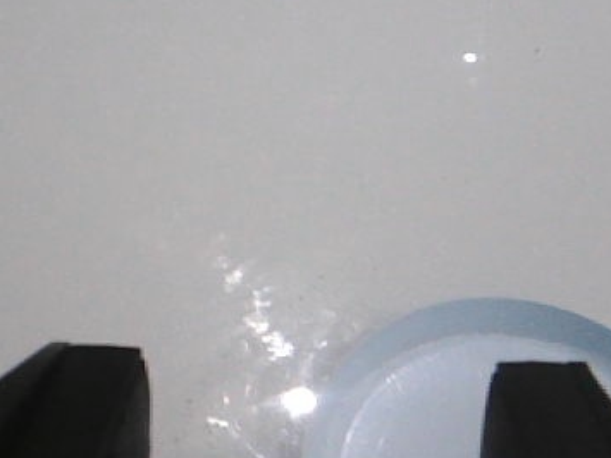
Give the depth of pixel x=24, y=255 relative to the camera. Report lengths in inches.
Answer:
19.3 inches.
please estimate depth for pixel x=45, y=445
Report lengths in inches.
Answer:
3.7 inches.
Pixel x=472, y=260 further away than pixel x=393, y=49? (Y/N)
Answer:
N.
Work out how far pixel x=123, y=312 is from the camera's viewpoint. Report lengths in inches.
Answer:
18.0 inches.
What depth does the camera see pixel x=253, y=360 at, in inches?
Answer:
17.1 inches.
